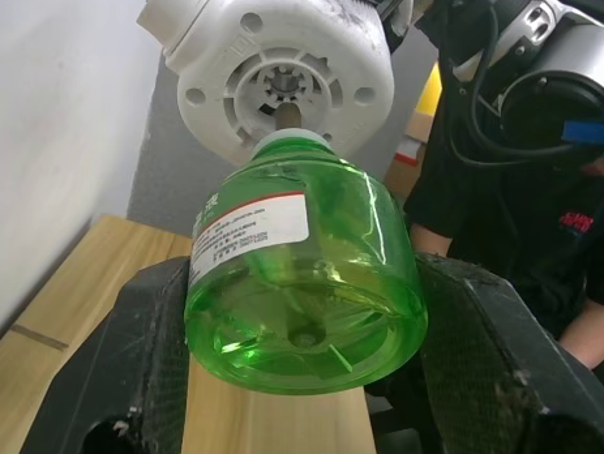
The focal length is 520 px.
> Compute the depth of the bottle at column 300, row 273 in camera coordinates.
7.8 cm.
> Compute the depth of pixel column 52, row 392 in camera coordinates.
6.0 cm.
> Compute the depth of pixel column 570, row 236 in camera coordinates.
88.7 cm.
